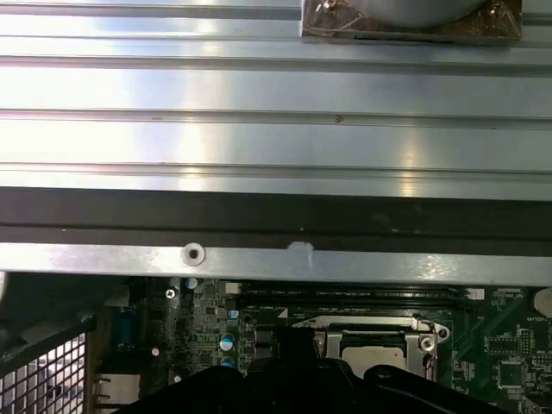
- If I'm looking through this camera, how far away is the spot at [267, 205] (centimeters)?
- Estimated at 7.4 cm.
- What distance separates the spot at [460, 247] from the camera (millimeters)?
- 74 mm or so.
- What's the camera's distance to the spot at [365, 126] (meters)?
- Close to 0.253 m.
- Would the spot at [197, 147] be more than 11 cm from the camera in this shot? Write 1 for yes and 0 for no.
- 1
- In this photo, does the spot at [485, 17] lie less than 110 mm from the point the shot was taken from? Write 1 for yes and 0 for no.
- 0
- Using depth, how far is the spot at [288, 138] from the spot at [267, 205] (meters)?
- They're about 0.186 m apart.
